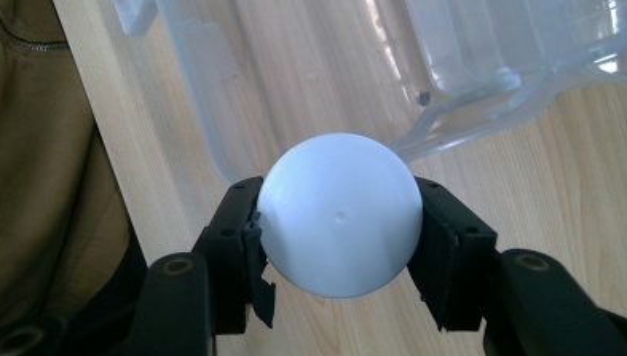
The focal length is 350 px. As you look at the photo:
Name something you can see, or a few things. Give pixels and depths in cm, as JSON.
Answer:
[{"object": "wooden table", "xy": [573, 171], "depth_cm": 28.8}, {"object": "white ball", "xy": [339, 213], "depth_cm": 7.3}, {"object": "box", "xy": [230, 123], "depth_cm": 26.7}]

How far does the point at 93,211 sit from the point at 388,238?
1.031 feet

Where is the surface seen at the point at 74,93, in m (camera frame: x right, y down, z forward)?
(-0.194, -0.069, 0.274)

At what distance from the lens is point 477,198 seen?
28.3 centimetres

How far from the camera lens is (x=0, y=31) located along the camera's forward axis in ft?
0.787

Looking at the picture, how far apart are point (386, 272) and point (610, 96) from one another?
0.326 metres

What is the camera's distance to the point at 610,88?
0.952ft

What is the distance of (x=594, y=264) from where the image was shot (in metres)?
0.290

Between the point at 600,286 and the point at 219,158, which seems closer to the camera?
the point at 219,158

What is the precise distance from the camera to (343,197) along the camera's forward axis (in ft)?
0.238

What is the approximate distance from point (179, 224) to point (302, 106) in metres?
0.132

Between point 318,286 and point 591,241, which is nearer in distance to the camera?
point 318,286

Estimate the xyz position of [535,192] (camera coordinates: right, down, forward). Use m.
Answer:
(0.181, 0.012, 0.286)

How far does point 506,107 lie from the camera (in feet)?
0.931

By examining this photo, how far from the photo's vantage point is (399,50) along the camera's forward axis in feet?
0.906

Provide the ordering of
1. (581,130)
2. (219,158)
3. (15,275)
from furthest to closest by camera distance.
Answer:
(581,130) > (15,275) > (219,158)

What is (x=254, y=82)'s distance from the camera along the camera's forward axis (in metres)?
0.268

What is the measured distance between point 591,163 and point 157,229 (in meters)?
0.354
